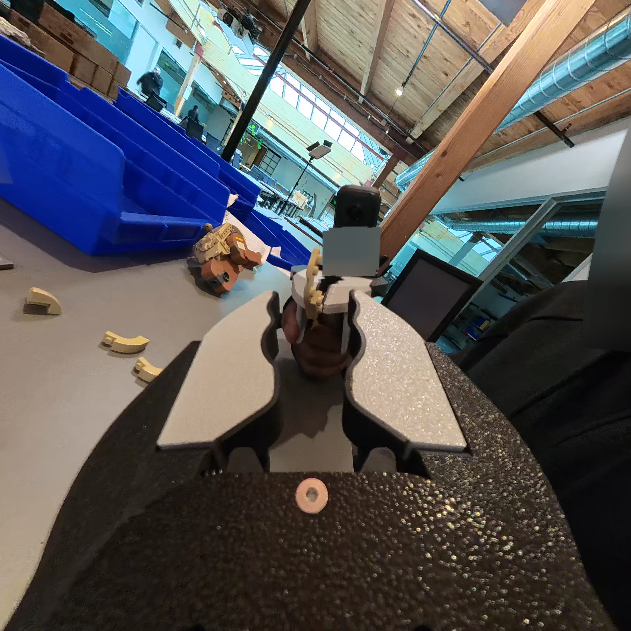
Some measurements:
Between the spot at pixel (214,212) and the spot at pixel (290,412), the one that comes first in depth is the spot at pixel (290,412).
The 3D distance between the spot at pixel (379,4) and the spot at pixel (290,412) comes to 492 cm.
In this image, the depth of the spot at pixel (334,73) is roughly 459 cm.
